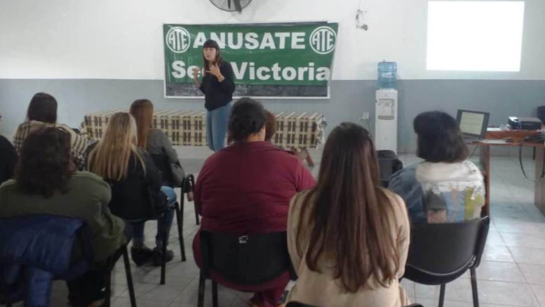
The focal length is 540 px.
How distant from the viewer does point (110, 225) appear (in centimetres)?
240

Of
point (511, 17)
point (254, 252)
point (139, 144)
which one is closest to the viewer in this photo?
point (254, 252)

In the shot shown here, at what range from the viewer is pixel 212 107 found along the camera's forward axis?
17.4 feet

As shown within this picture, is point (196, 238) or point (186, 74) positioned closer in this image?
point (196, 238)

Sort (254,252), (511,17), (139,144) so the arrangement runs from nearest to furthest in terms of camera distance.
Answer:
1. (254,252)
2. (139,144)
3. (511,17)

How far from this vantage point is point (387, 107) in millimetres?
6537

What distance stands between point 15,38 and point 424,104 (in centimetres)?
587

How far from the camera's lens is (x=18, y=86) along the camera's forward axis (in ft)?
26.5

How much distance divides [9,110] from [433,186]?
7591 mm

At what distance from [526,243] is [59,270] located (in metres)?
2.95

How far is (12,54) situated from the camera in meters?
8.03

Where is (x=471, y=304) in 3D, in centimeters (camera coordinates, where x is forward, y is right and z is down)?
(277, 102, 77)

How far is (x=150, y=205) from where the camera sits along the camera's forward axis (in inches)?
114

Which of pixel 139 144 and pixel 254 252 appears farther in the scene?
pixel 139 144

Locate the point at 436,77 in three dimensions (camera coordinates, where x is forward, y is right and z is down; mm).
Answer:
(6723, 2038, -946)

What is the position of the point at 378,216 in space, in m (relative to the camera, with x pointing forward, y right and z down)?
(1.51, 0.29, 0.17)

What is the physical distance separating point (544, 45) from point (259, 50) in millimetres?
3456

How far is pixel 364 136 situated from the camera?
1.57 m

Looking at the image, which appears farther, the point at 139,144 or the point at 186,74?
the point at 186,74

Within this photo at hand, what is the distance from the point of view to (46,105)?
3.18 meters

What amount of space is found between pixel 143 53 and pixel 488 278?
5693 millimetres

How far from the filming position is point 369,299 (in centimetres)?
154

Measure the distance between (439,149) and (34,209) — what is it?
5.46 ft
